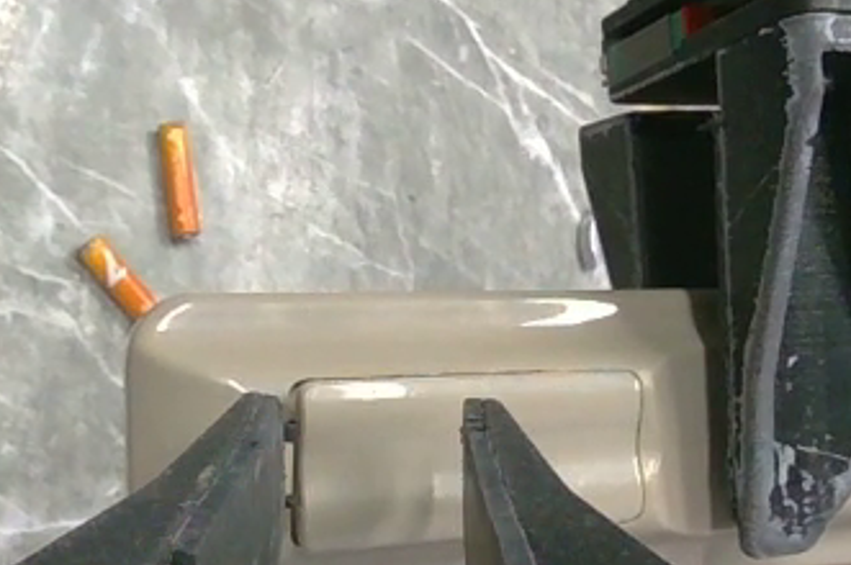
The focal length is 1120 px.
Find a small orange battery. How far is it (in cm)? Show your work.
Position in the image: (186, 219)
Opposite edges: (172, 123), (187, 240)
Span in pixels = sqrt((187 - 172)**2 + (240 - 123)**2) = 118 px
Real span ~ 4.4 cm
Depth = focal length * real span / span in pixels = 1120 * 4.4 / 118 = 41.8 cm
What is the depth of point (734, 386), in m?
0.174
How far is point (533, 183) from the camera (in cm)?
51.4
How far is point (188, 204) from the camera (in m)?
0.411
